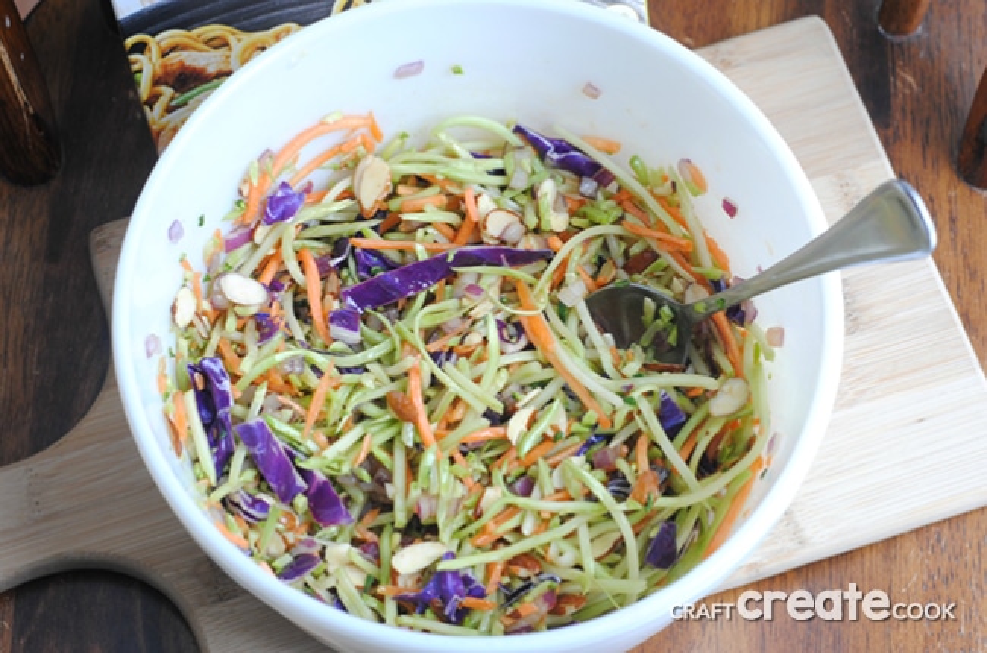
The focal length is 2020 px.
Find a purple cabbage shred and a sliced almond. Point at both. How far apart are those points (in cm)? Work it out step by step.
Purple cabbage shred: pixel (432, 274), depth: about 63.9 cm
Sliced almond: pixel (371, 182), depth: about 65.0 cm
Offset across the image: about 3.6 cm
Depth offset = 65.0 - 63.9 = 1.1 cm
Straight-line distance = sqrt(offset across the image^2 + depth offset^2) = sqrt(3.6^2 + 1.1^2) = 3.8 cm
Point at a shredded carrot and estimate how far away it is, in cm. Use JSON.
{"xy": [550, 353], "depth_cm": 62.8}
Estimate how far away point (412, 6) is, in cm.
62.6
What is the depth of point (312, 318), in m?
0.642
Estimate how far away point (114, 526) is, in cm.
64.9
